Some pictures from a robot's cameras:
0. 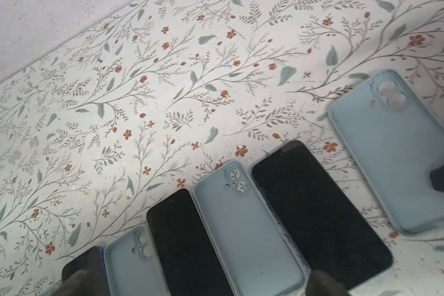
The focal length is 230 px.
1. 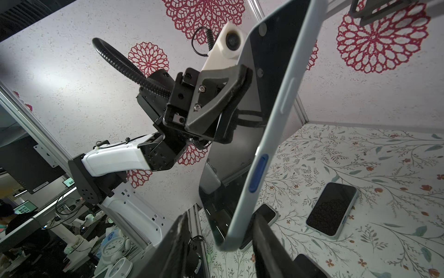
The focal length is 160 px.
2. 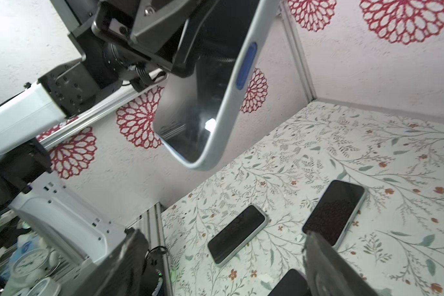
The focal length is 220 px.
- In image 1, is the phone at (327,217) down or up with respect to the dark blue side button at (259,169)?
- Down.
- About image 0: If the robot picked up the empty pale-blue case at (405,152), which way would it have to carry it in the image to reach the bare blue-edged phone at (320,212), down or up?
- Down.
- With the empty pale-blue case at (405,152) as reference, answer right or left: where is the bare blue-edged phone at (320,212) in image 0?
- Left.
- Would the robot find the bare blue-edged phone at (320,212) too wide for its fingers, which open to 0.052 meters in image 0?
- Yep.
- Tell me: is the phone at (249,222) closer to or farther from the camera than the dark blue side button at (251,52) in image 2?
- Farther.
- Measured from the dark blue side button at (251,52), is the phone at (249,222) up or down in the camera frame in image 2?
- Down.
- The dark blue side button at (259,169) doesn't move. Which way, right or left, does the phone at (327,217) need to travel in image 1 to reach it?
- Left.
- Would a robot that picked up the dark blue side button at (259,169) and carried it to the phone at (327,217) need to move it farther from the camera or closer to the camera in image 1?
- Farther.
